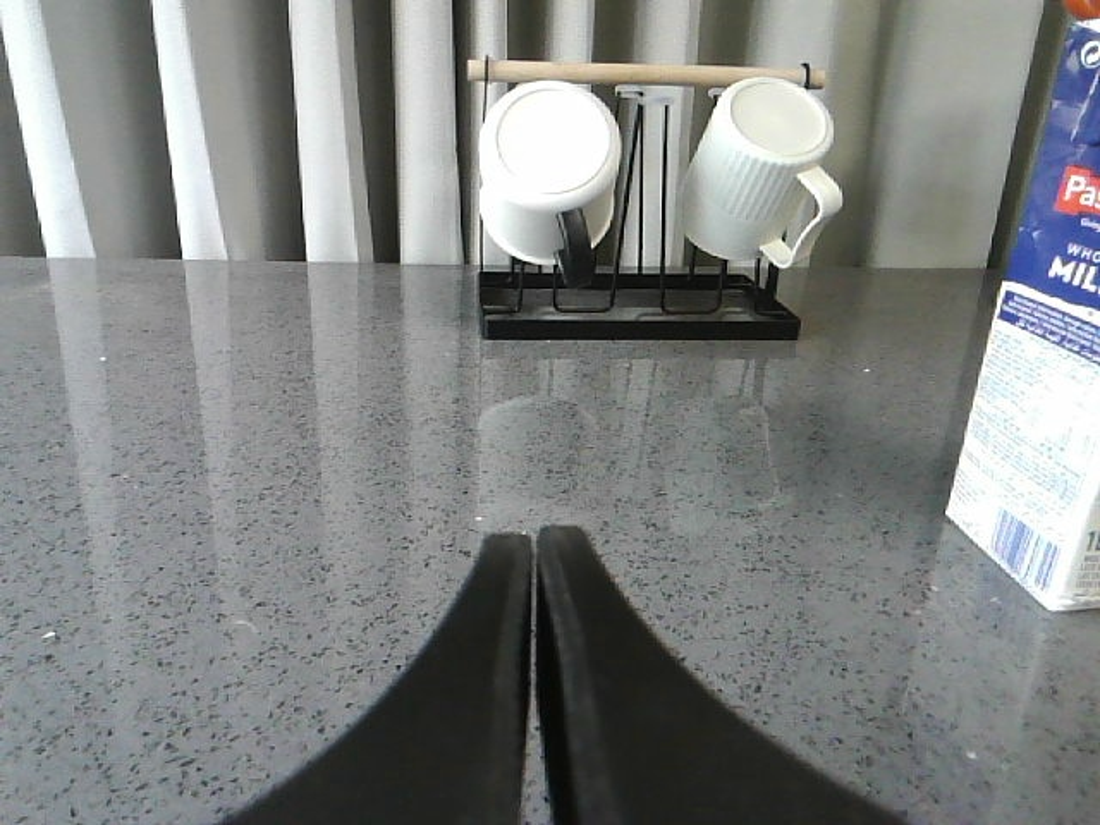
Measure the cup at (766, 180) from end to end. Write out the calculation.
True size ~ 11.7 cm
Edge pixels: (732, 261), (806, 90)
Size in pixels = sqrt((806 - 732)**2 + (261 - 90)**2) = 186 px
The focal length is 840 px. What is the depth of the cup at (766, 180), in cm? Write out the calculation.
Depth = focal length * true size / size in pixels = 840 * 11.7 / 186 = 52.8 cm
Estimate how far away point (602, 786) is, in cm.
6.3
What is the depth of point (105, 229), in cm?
73.3
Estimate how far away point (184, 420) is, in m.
0.439
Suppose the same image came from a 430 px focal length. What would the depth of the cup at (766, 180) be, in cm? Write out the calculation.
Depth = focal length * true size / size in pixels = 430 * 11.7 / 186 = 27.0 cm
